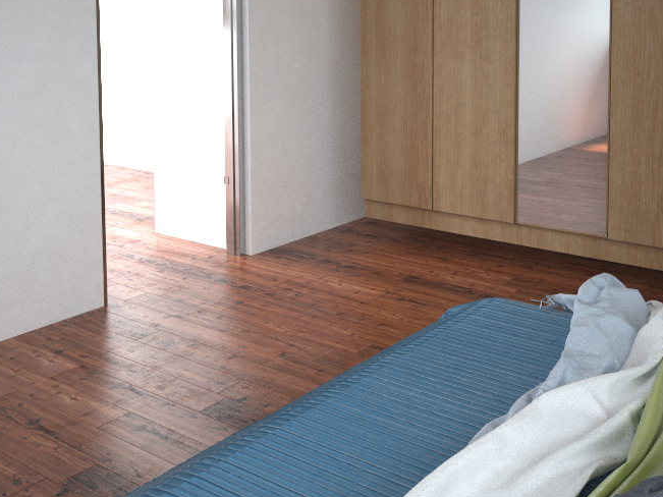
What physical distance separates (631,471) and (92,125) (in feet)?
8.22

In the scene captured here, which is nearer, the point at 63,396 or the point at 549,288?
the point at 63,396

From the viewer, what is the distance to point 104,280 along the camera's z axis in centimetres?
389

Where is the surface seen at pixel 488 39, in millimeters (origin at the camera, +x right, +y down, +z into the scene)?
(749, -984, 4164)

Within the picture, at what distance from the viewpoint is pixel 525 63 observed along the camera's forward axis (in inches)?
161

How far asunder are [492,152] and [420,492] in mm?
2784

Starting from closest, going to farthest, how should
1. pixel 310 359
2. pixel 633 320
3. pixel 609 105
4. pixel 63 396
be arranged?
pixel 633 320 < pixel 63 396 < pixel 310 359 < pixel 609 105

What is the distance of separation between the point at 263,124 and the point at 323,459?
2.67 m

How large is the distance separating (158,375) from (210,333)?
1.35ft

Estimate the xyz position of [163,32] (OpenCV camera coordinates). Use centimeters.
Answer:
(-91, -115, 465)

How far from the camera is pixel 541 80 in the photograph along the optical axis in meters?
4.08

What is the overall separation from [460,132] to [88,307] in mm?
1929

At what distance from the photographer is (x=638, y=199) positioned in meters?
3.94

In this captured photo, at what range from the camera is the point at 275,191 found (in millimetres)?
4662

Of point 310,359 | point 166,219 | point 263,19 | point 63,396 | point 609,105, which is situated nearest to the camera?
point 63,396

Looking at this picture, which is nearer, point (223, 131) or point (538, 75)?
point (538, 75)

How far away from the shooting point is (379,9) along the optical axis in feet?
14.7

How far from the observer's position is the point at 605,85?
12.8 ft

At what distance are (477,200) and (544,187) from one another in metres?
0.35

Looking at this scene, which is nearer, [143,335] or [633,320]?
[633,320]

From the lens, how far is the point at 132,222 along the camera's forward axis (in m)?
5.23

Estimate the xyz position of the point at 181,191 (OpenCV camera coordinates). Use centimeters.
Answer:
(-81, -30, 482)

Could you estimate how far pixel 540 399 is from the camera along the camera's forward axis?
215 cm
